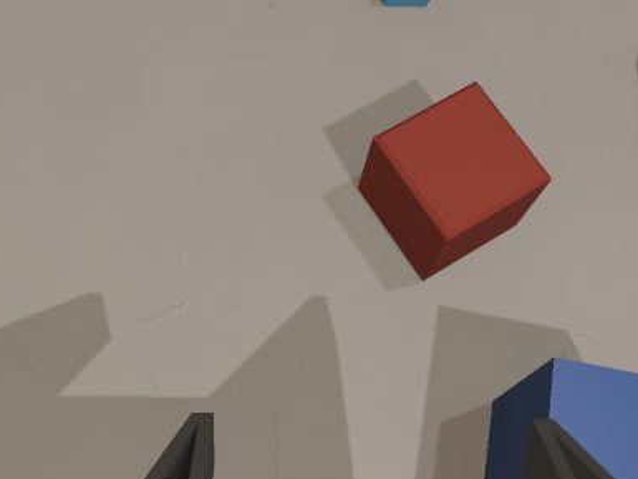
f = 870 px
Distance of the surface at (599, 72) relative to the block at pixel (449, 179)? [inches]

3.8 inches

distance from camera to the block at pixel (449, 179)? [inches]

9.8 inches

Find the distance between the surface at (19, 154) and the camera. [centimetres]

28.1 centimetres

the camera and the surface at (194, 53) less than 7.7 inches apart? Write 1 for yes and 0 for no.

0

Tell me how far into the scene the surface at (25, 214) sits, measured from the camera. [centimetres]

27.3 centimetres

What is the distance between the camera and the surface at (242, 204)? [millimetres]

281 millimetres

